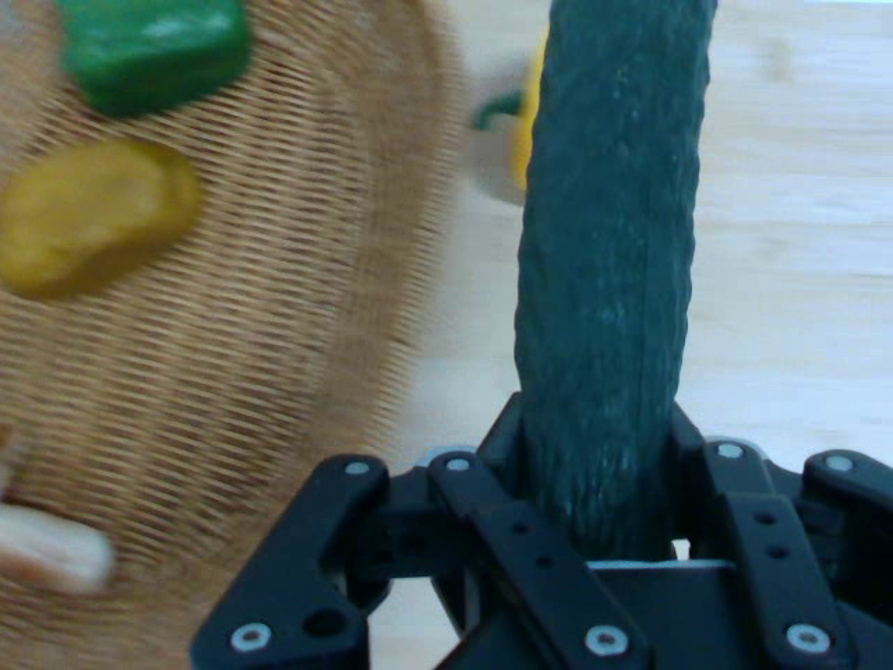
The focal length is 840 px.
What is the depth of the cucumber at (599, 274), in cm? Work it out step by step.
Actual span: about 3.4 cm
Edge pixels: (519, 267), (691, 282)
Span in the image = sqrt((691 - 519)^2 + (282 - 267)^2) = 173 px
Depth = focal length * actual span / span in the image = 840 * 3.4 / 173 = 16.5 cm
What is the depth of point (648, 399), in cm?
16.0
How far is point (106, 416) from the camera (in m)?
0.36
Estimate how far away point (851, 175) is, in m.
0.39
